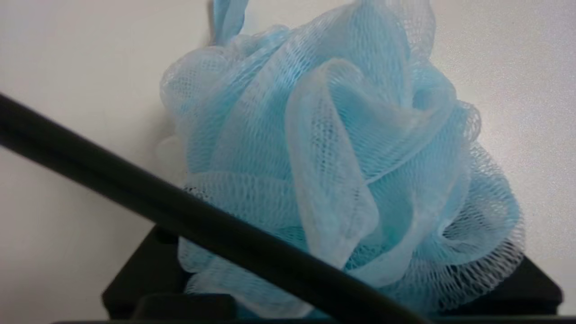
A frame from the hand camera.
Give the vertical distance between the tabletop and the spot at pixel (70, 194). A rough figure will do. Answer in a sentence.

It's 0 mm up.

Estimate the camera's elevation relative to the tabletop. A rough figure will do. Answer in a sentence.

The camera is at 155 mm.

